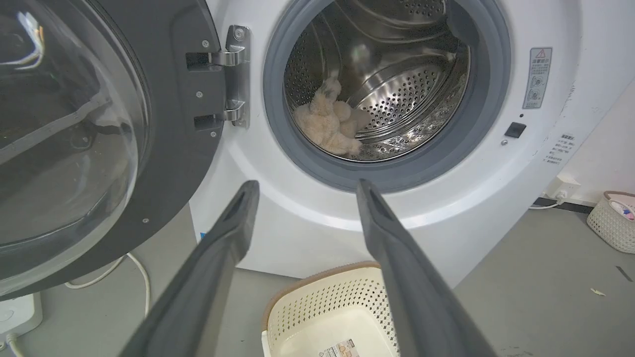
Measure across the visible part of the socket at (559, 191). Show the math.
Physical size ~ 11.2 cm
Edges: (553, 199), (571, 177)
Size in the image = sqrt((571 - 553)**2 + (199 - 177)**2) = 28 px
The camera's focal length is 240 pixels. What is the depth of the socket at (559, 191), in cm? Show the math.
Distance from the camera = focal length * physical size / size in the image = 240 * 11.2 / 28 = 96.0 cm
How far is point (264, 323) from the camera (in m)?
0.380
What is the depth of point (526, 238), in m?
0.862
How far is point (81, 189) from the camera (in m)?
0.262
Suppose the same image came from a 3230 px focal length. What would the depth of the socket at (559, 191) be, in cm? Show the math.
Distance from the camera = focal length * physical size / size in the image = 3230 * 11.2 / 28 = 1292.0 cm
